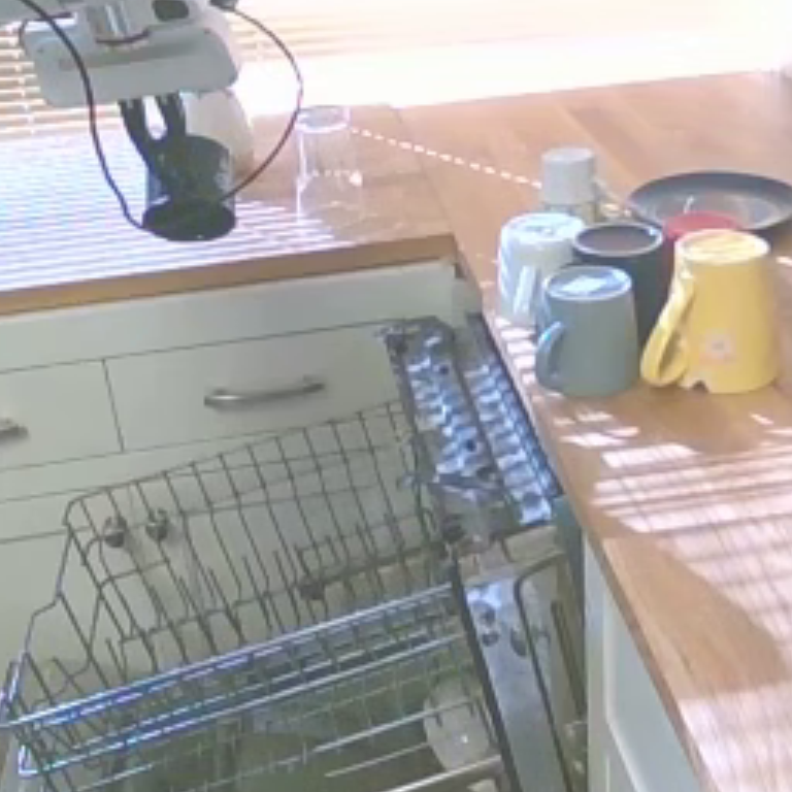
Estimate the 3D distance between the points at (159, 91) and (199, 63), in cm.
5.4
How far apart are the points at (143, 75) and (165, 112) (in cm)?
4.7
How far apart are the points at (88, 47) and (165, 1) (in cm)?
10.3
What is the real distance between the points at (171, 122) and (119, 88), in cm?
6.1
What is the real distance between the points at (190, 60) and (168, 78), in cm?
3.1
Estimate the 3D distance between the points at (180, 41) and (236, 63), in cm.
5.6
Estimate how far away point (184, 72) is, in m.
1.191
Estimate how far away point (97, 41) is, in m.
1.168
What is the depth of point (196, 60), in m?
1.184
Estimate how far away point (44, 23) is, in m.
1.177
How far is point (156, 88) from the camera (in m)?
1.201
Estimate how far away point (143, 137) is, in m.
1.241
